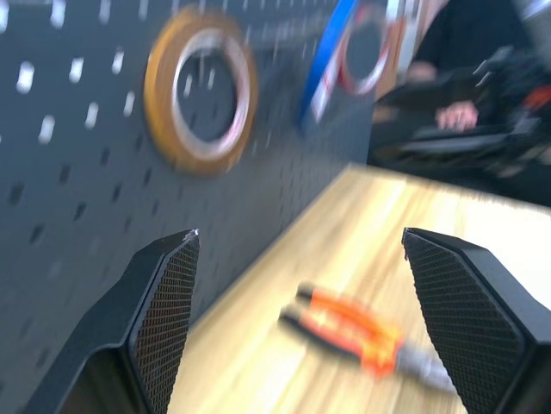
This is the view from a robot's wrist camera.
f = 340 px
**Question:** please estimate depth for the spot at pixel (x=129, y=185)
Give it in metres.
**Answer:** 0.179 metres

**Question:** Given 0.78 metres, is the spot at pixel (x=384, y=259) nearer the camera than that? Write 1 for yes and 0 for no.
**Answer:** 1

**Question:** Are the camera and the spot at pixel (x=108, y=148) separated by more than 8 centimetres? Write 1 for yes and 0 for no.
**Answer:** 1

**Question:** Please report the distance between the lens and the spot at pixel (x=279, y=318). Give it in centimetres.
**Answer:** 31.4 centimetres

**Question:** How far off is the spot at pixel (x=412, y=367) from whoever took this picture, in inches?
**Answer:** 10.6 inches

